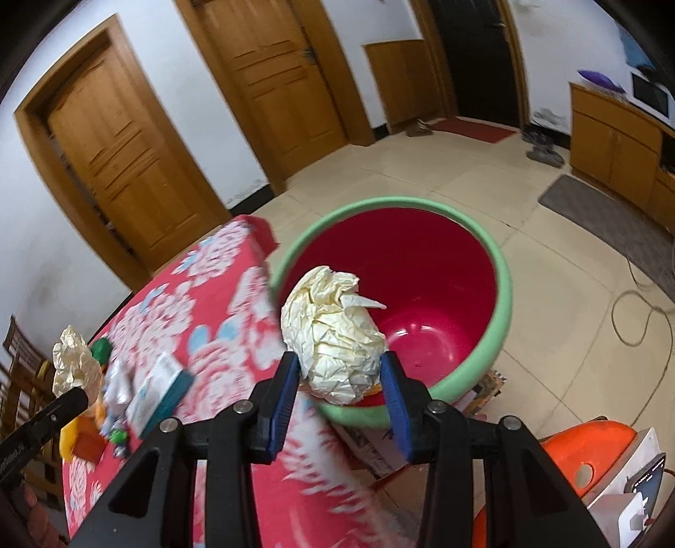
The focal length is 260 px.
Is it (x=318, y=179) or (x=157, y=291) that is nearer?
(x=157, y=291)

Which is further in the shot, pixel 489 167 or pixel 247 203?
pixel 247 203

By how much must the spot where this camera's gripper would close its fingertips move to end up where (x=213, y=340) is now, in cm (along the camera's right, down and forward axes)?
(-12.5, 1.0, 10.3)

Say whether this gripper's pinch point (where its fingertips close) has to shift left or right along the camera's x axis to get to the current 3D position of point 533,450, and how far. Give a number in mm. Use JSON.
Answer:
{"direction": "right", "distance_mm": 55}

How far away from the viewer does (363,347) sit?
10.8 centimetres

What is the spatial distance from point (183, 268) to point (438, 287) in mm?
396

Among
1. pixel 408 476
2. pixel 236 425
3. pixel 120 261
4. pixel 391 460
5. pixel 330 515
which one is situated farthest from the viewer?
pixel 120 261

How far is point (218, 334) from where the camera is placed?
9.24 inches

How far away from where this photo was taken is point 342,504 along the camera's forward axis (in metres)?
0.110

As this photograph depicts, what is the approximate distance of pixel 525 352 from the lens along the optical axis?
0.585 meters

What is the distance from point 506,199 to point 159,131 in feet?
7.099

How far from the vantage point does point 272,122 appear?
165.9 centimetres

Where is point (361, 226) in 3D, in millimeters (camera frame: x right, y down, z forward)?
(28, -83, 314)

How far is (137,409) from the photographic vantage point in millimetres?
179

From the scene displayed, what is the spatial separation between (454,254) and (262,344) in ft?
0.735

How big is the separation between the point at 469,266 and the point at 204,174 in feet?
5.744

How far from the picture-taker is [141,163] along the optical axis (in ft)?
4.246

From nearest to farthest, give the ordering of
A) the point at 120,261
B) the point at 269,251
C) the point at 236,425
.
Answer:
the point at 236,425 → the point at 269,251 → the point at 120,261

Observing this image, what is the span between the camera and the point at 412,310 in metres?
0.434

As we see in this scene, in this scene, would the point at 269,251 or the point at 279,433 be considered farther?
the point at 269,251

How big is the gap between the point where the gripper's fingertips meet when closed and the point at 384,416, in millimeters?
60

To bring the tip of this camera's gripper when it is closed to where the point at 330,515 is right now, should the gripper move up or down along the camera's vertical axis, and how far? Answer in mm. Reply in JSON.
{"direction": "down", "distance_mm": 90}

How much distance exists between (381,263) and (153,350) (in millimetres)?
327

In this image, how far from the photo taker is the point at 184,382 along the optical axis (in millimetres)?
198

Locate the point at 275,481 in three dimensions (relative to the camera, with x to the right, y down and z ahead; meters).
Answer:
(-0.040, 0.120, 0.130)

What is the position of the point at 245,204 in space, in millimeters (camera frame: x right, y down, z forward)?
(-677, -643, 1722)

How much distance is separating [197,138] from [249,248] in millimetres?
1548
